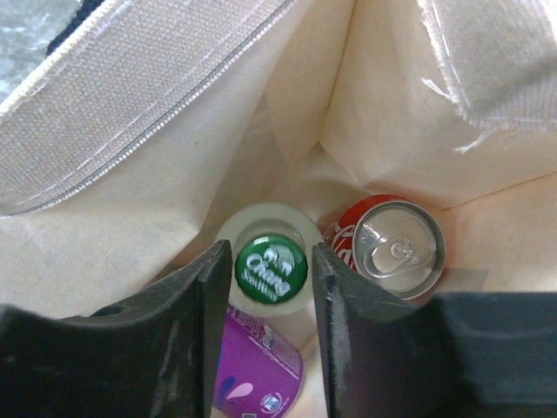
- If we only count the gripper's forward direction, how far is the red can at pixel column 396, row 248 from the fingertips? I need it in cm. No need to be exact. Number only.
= 2
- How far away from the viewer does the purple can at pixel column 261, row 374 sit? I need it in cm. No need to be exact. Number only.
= 21
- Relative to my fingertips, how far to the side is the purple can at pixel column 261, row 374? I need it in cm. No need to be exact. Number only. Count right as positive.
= -1
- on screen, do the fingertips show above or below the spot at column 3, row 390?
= above
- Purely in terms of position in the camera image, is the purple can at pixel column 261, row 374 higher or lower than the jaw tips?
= lower
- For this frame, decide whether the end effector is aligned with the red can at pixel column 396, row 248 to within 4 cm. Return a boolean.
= false
